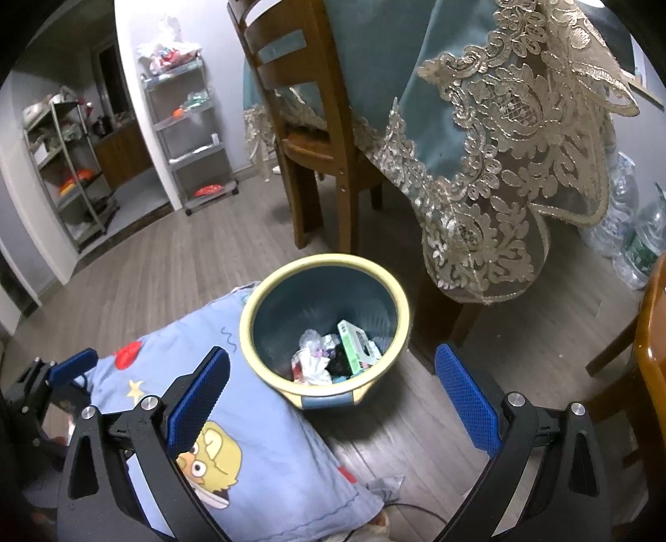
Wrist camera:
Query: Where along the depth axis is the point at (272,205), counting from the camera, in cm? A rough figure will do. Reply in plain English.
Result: Its depth is about 120 cm.
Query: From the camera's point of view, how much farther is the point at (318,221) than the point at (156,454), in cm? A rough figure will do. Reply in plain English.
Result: Close to 94 cm.
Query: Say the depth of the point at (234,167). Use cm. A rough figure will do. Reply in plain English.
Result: It's 146 cm away.
